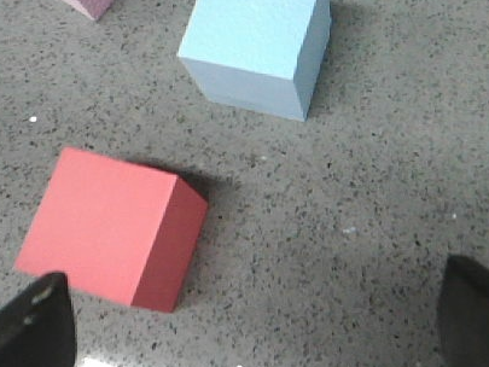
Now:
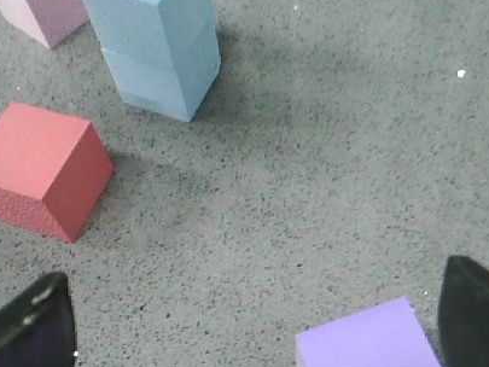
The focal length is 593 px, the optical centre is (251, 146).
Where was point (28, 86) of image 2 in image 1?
[76, 80]
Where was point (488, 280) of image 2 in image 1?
on the gripper
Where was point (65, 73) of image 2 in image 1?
[121, 57]
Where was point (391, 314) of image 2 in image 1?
out of view
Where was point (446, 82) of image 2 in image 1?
out of view
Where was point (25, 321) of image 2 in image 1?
on the gripper
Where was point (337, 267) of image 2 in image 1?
out of view
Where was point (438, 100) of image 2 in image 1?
out of view
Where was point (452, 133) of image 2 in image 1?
out of view
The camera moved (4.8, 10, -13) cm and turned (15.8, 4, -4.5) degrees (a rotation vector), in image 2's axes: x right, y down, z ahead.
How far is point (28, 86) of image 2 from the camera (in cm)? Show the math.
In image 1: (76, 80)
Lens distortion: small
With the camera's turn undone = (76, 80) rotated by (-15.8, -4, 4.5) degrees = (28, 229)
Shift in y = 229 - 86 = 143 px
Pixels from centre = 229 - 146 = 83 px
Depth = (focal length * move down - pixels from centre * move ahead) / shift = (593 * 10 - 83 * (-13)) / 143 = (5930 - (-1079)) / 143 = 7009 / 143 = 49.0 cm
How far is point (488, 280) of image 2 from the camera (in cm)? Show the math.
In image 1: it moves with the camera, so can't triangulate
Estimated depth: about 10.0 cm
